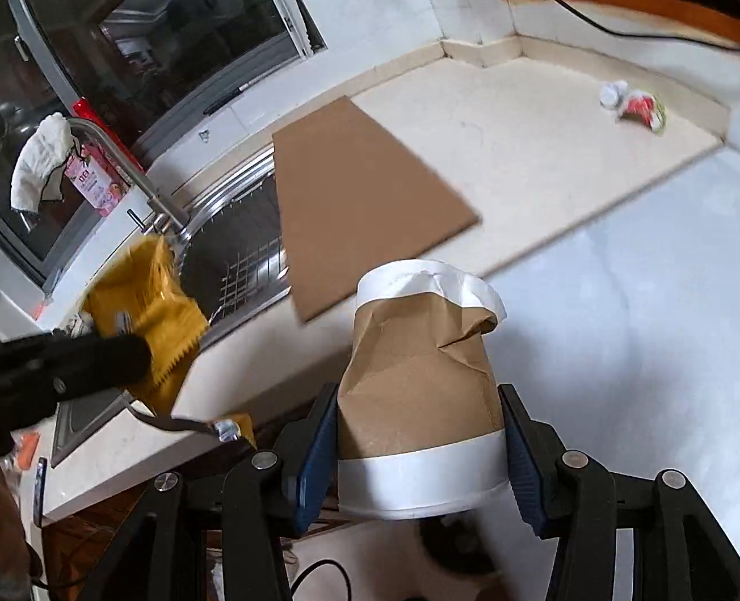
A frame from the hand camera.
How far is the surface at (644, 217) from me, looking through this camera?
0.197 meters
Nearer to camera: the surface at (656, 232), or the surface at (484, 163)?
The surface at (656, 232)
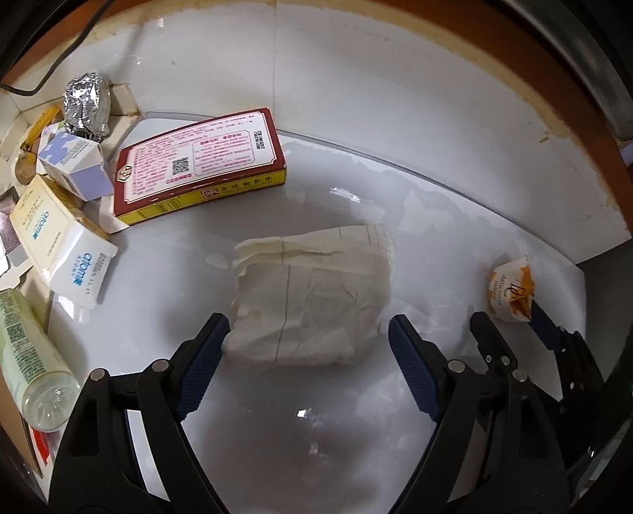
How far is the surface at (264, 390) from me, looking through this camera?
0.119 meters
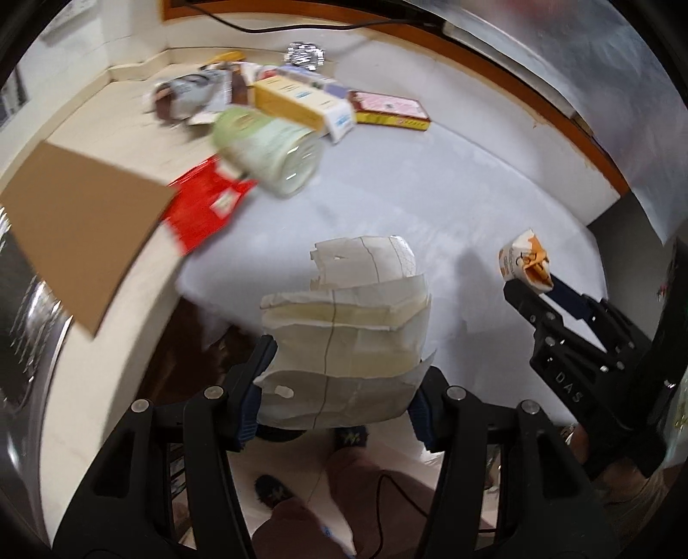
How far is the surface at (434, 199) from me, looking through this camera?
0.318 meters
